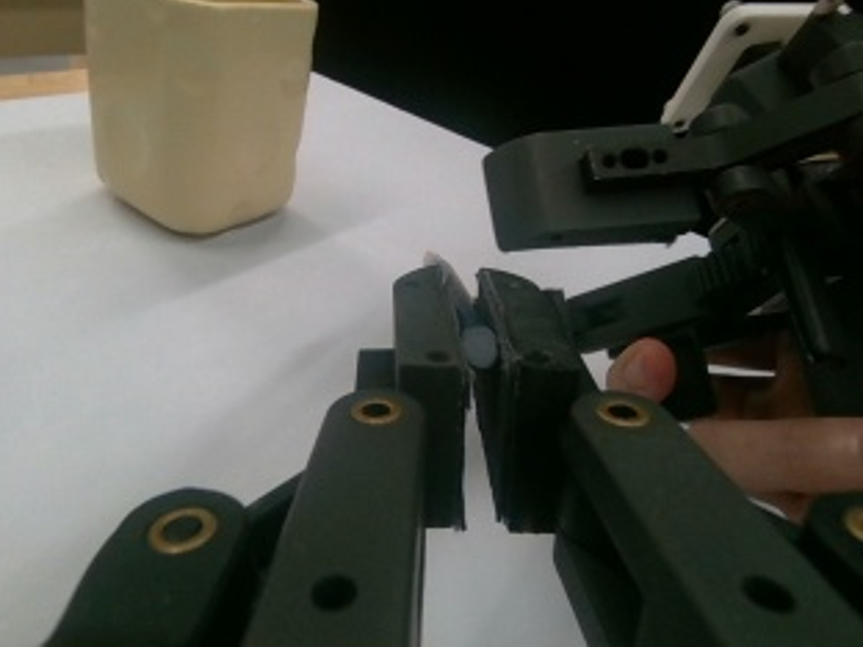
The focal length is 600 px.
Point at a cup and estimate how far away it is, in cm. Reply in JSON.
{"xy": [197, 100], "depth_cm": 25.4}
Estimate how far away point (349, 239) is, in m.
0.337
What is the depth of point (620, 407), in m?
0.077
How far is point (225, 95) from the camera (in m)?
0.259
